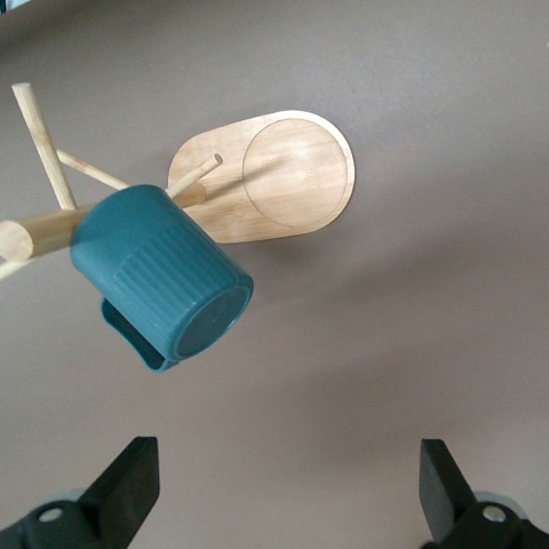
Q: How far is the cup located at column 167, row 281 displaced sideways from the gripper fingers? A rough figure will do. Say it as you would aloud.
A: eighty-two millimetres left
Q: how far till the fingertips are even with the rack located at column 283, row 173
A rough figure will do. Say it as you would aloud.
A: three hundred forty-six millimetres
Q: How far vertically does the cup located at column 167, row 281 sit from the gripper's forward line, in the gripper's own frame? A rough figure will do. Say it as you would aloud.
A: fifty-one millimetres up
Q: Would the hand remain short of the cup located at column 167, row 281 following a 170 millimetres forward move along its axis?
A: no
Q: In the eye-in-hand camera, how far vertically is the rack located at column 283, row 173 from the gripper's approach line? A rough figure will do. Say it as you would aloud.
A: one hundred fifty-one millimetres up
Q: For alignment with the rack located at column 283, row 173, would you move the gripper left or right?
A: left
